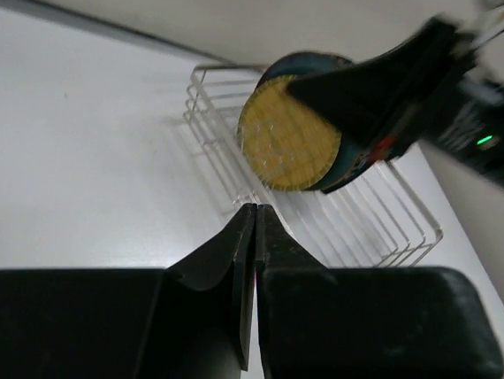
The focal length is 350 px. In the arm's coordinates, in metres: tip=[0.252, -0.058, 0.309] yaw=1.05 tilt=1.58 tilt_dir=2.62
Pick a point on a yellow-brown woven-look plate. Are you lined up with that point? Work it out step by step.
Yellow-brown woven-look plate: at (289, 146)
Spot straight below the gripper: (120, 352)
Error right in the image ≈ 0.163 m
Error up in the image ≈ 0.292 m
Image right, in the arm's axes = (cos(yaw), sin(yaw)) = (cos(1.05), sin(1.05)) = (0.498, 0.867)
Image up, in the arm's axes = (-sin(yaw), cos(yaw)) = (-0.867, 0.498)
Move = error right × image right + error up × image up = 0.163 × (0.498, 0.867) + 0.292 × (-0.867, 0.498) = (-0.172, 0.287) m
New position = tip + move = (0.252, -0.058) + (-0.172, 0.287) = (0.080, 0.229) m
Length of the move = √((-0.172)² + 0.287²) = 0.335 m
Lined up (within 0.02 m)? 0.335 ≥ 0.02, so no
